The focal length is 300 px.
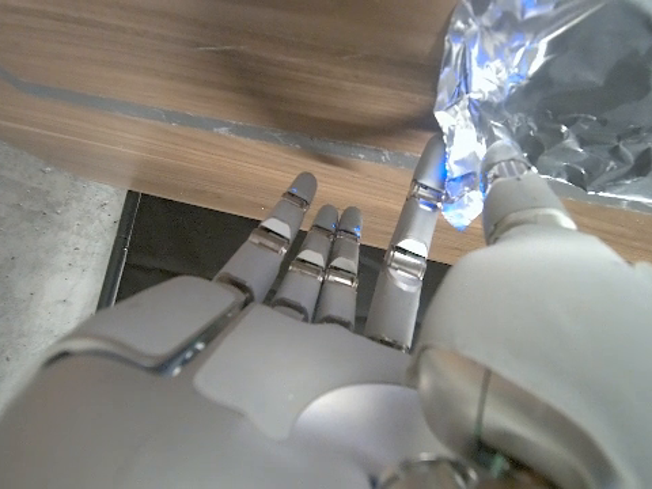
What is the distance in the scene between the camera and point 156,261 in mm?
522

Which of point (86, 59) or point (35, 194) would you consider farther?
point (35, 194)

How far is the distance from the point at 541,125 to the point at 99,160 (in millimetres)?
451

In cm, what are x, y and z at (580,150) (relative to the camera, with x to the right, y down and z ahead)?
(11.4, -3.9, 12.4)

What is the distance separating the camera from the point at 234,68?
153 mm

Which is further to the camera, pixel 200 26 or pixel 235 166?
pixel 235 166

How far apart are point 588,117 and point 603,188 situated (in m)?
0.046

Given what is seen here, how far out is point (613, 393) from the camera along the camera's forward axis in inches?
1.57

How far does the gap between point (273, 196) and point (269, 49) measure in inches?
8.06

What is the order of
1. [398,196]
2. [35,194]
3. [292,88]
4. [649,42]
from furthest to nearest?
[35,194] > [398,196] > [292,88] > [649,42]

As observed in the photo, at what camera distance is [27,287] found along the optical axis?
48.9cm

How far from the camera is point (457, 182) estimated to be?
4.40 inches

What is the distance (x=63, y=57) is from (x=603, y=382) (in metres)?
0.270

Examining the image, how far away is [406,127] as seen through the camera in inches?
6.07

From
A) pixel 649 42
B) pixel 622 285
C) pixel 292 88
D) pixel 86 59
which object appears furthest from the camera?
pixel 86 59

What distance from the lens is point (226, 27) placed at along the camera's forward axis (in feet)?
0.429

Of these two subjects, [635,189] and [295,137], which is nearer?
[635,189]

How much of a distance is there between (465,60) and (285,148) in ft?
0.463

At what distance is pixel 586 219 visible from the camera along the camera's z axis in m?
0.187

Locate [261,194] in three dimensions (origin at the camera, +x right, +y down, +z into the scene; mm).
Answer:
(-68, -50, 342)

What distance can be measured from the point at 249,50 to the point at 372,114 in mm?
62

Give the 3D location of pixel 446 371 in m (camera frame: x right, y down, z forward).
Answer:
(0.021, 0.021, 0.050)

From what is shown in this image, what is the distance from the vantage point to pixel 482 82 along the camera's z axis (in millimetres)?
98
